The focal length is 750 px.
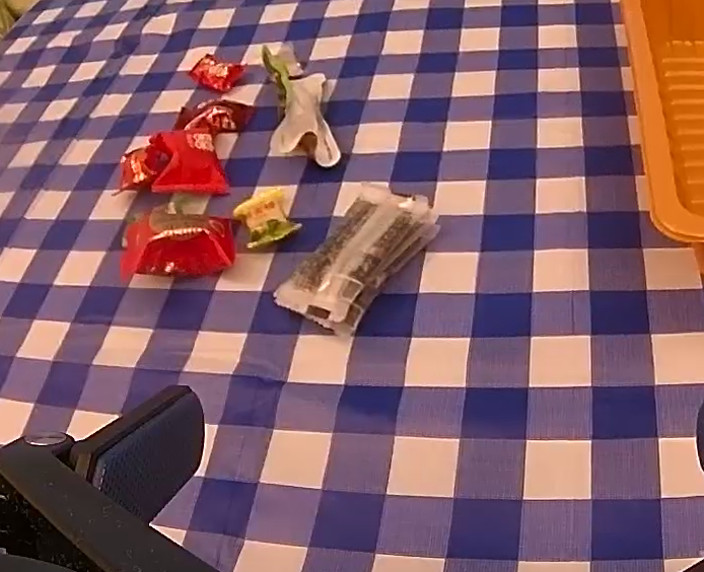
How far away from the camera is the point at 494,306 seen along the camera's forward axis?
1.187 feet

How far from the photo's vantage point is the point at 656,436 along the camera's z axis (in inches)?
11.65

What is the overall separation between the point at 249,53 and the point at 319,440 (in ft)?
1.136

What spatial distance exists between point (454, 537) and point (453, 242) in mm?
162

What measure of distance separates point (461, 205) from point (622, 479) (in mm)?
182

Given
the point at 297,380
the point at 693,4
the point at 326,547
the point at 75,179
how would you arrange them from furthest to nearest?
the point at 75,179 → the point at 693,4 → the point at 297,380 → the point at 326,547

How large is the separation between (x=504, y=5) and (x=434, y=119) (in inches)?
5.55

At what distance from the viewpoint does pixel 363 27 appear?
1.820 feet

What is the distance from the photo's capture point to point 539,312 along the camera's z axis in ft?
1.159

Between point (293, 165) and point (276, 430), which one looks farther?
point (293, 165)

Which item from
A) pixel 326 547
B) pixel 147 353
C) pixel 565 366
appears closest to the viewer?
pixel 326 547

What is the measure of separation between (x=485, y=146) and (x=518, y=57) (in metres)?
0.096

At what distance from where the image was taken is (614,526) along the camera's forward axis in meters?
0.276

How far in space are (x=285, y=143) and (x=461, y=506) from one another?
0.243 meters

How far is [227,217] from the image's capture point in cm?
44.5

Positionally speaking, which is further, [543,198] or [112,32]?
[112,32]

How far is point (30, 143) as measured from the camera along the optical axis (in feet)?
1.812

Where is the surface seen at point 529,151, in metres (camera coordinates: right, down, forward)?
(0.103, -0.078, 0.430)

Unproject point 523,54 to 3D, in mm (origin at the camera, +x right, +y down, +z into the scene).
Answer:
(116, -158, 493)

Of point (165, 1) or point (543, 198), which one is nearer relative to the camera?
point (543, 198)

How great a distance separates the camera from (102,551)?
7.0 centimetres

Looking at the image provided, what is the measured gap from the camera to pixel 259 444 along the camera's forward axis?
1.111 ft

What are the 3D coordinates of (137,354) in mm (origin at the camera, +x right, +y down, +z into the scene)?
(-113, 37, 390)
